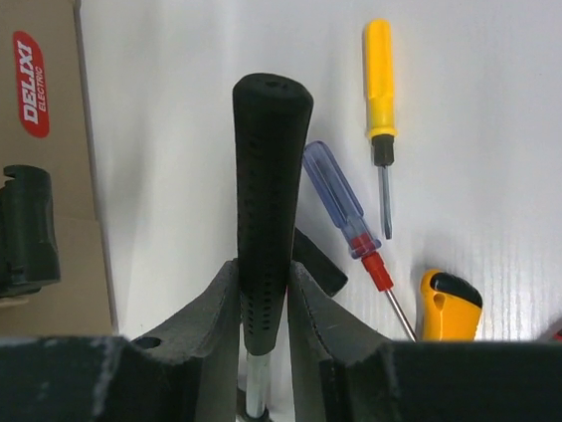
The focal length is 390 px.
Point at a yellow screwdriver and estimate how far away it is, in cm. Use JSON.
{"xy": [378, 76], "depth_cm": 24.9}
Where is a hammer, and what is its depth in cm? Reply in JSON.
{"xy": [272, 165], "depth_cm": 11.1}
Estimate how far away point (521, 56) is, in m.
0.236
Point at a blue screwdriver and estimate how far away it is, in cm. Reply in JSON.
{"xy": [338, 195], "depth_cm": 25.3}
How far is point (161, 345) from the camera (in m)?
0.074
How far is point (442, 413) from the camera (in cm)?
3.1
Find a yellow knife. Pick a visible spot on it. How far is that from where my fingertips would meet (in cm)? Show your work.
Where the fingertips would meet: at (265, 271), depth ≈ 14.9 cm
Yellow knife: at (448, 305), depth ≈ 21.9 cm
Ahead = object depth − fingertip depth = 21.9 − 14.9 = 7.0 cm
Right of the fingertips ≈ 10.3 cm
Down from the fingertips ≈ 2.7 cm
Straight-line distance = √(ahead² + right² + down²) = √(7.0² + 10.3² + 2.7²) = 12.7 cm
